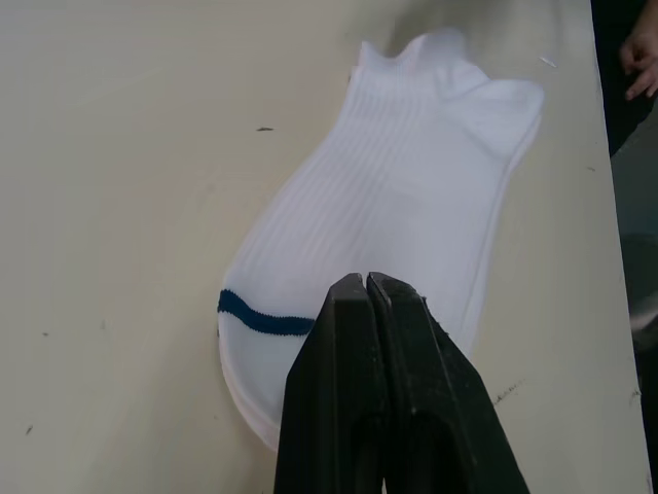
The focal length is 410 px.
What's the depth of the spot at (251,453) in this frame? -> I'd estimate 10.9 cm.
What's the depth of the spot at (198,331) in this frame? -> I'd estimate 12.9 cm.
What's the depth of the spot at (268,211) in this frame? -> I'd estimate 15.7 cm.
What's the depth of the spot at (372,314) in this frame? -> I'd estimate 7.3 cm.
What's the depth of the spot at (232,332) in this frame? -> I'd estimate 12.0 cm.
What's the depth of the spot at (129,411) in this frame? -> I'd estimate 11.6 cm.
